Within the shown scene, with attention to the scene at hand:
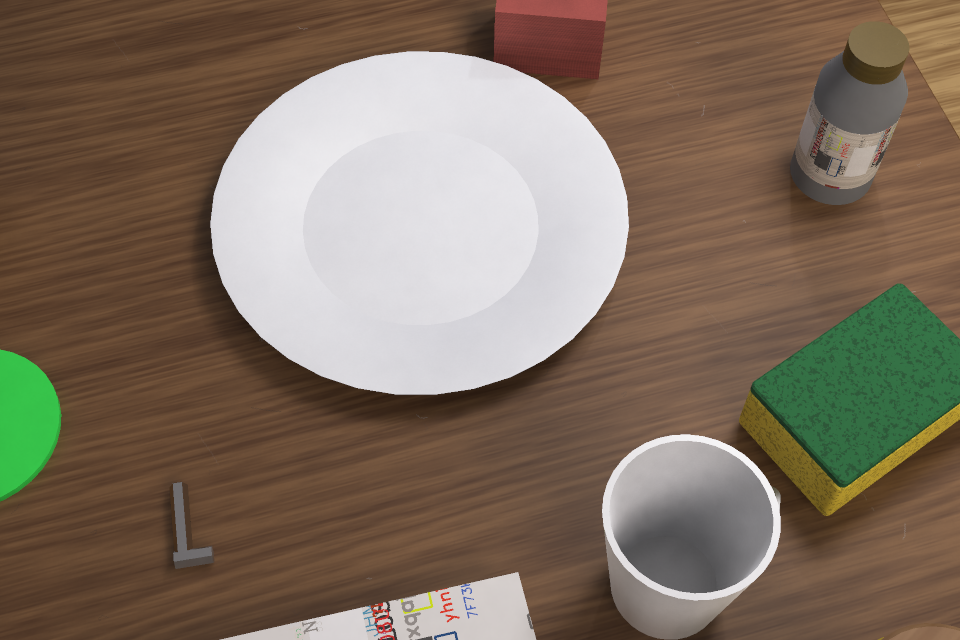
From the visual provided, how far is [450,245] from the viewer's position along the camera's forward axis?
75.9cm

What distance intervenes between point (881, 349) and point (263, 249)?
319 mm

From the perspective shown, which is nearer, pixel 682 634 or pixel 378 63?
pixel 682 634

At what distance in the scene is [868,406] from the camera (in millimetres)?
672

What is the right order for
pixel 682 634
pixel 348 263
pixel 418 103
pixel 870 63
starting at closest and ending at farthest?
pixel 682 634
pixel 870 63
pixel 348 263
pixel 418 103

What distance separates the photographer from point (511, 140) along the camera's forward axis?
2.596 ft

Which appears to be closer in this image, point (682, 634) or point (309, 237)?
point (682, 634)

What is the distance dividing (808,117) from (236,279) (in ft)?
1.024

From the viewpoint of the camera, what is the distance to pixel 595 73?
82.0 cm

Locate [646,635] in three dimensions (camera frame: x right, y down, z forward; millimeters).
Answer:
(77, 146, 655)

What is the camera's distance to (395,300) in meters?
0.741

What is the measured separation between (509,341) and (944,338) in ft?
0.700

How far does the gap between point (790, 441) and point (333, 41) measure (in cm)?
36.2

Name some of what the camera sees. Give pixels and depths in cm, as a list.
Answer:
- cup (685, 532): 66.9 cm
- sponge (858, 398): 67.4 cm

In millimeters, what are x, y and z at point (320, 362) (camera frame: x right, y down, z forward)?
(-80, 21, 708)

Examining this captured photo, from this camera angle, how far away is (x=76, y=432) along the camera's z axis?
704 mm

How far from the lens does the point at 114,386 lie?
0.718 meters

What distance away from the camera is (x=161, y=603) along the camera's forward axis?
66.0 cm
